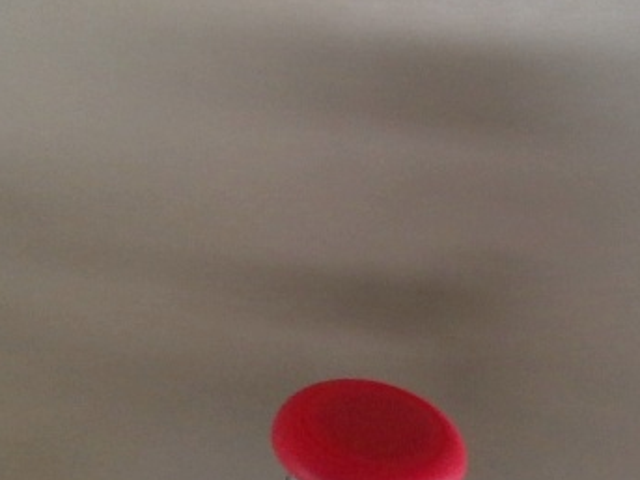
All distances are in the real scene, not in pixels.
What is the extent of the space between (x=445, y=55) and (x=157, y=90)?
0.425 feet

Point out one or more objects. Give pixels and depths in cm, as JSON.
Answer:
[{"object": "red cap", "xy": [368, 443], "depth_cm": 13.4}]

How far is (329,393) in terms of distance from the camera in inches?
5.76

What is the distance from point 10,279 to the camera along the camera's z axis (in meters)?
0.38

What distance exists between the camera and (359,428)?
13.8 cm

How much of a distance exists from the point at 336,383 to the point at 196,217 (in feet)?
0.70

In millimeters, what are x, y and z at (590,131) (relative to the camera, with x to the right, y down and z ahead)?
(115, -46, 299)

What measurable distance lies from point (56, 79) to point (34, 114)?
21mm

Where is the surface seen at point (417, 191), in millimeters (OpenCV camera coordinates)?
(44, -22, 323)

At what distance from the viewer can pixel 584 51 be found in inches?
11.43

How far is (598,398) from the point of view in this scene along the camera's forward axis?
333 mm

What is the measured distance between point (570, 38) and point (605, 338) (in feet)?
0.45

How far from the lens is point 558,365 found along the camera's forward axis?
0.33 metres

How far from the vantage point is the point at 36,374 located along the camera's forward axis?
1.311ft

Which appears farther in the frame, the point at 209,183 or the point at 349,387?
the point at 209,183

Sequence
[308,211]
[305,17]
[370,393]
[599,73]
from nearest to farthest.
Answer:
[370,393], [599,73], [305,17], [308,211]

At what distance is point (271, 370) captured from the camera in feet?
1.21

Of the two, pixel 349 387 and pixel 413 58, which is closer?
pixel 349 387
